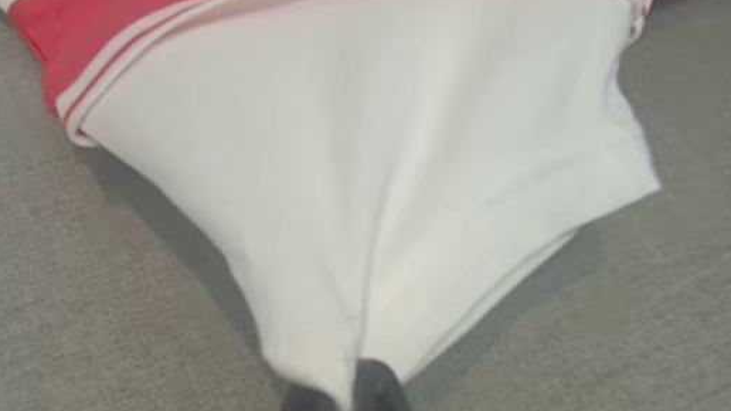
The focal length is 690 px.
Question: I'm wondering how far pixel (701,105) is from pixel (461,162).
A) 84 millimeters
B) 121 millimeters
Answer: B

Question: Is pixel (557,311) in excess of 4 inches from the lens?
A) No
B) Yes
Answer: B

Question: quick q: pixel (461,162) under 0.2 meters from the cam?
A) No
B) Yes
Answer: B

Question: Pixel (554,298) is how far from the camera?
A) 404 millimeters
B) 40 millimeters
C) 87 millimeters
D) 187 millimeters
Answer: D

